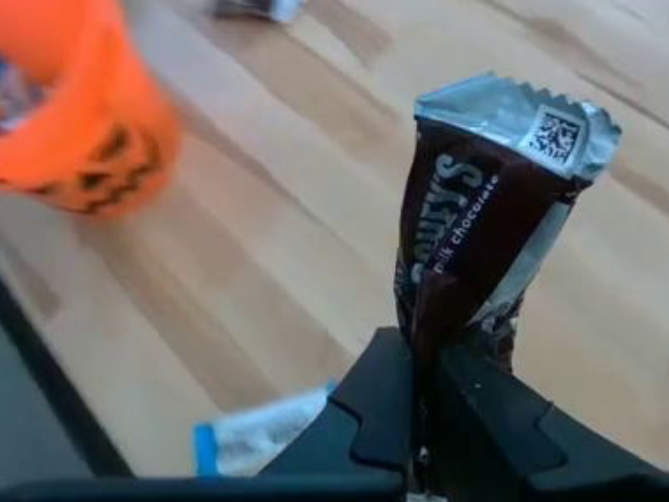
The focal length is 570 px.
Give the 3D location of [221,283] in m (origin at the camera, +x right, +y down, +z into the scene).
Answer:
(-0.072, 0.021, 0.378)

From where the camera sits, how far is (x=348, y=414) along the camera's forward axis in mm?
72

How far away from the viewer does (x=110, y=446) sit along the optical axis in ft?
1.188

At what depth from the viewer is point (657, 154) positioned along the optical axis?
31.5 cm

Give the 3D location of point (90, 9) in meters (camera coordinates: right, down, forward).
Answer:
(-0.133, -0.132, 0.330)

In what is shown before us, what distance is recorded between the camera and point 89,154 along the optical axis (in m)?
0.353

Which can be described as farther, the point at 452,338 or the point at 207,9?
the point at 207,9

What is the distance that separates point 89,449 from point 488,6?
0.387 m

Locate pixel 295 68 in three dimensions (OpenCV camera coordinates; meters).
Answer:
(-0.027, -0.131, 0.422)

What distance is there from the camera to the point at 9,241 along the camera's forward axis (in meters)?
0.453

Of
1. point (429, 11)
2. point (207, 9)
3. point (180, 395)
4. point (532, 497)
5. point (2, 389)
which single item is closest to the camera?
point (532, 497)

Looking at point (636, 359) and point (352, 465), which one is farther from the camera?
point (636, 359)

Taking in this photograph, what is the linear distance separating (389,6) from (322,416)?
0.397m

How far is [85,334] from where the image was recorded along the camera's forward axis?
1.305 feet

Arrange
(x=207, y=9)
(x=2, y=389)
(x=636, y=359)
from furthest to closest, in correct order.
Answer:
(x=2, y=389), (x=207, y=9), (x=636, y=359)

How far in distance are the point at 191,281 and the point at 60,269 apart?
0.356ft

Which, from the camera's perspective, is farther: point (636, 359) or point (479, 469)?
point (636, 359)

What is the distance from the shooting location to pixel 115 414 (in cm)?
36.9

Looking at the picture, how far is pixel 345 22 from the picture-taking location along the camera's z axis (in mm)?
423

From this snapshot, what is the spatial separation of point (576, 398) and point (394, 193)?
6.31 inches

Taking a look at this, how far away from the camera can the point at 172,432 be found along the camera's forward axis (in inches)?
13.89

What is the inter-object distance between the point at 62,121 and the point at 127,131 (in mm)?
50

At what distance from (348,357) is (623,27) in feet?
0.876
